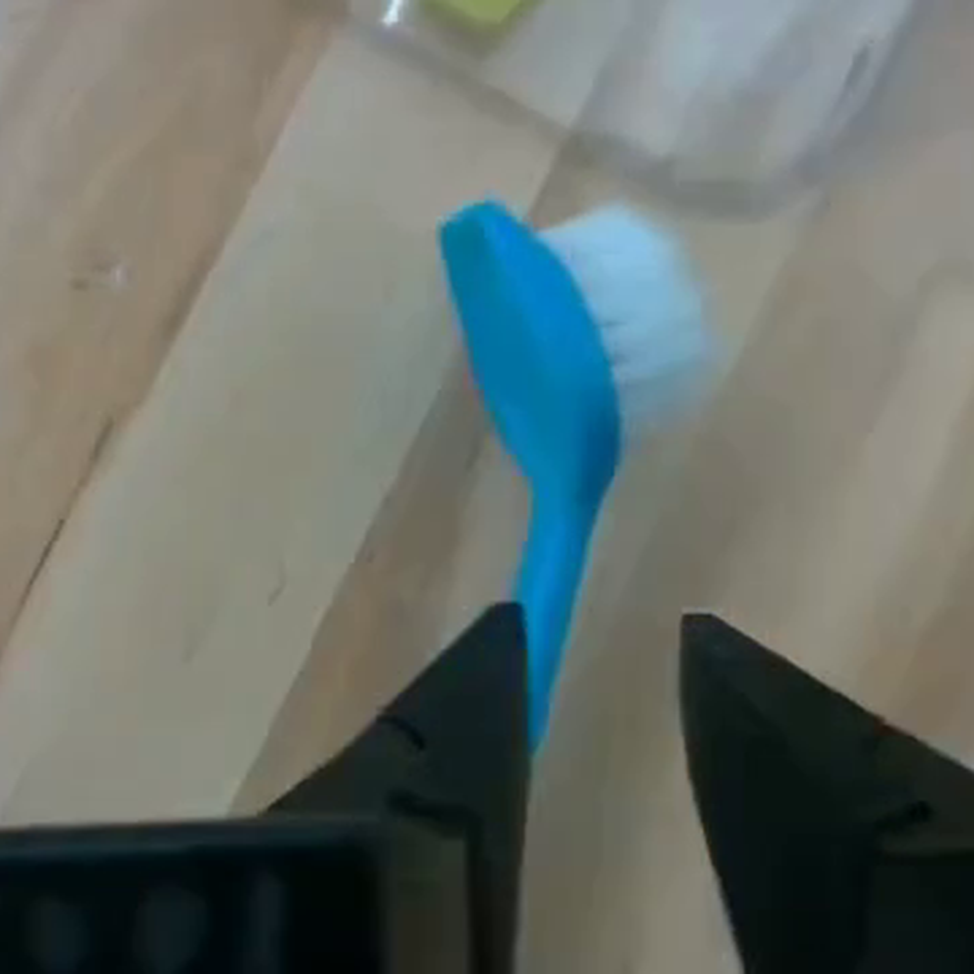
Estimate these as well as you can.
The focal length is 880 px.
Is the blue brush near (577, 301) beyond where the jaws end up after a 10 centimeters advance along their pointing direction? No.
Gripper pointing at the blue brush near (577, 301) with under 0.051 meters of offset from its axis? Yes.
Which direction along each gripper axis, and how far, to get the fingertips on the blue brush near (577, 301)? Left by 0.4 centimeters, up by 3.7 centimeters, forward by 4.1 centimeters.
